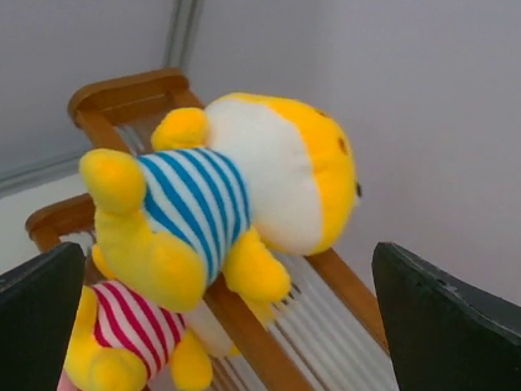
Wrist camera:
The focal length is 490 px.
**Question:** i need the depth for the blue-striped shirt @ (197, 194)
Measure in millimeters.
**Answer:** ~256 mm

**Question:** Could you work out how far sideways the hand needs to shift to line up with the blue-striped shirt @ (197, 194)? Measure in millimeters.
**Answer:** Left 18 mm

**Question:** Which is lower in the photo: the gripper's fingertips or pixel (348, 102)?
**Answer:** The gripper's fingertips

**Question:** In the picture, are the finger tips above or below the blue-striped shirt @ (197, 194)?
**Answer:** Below

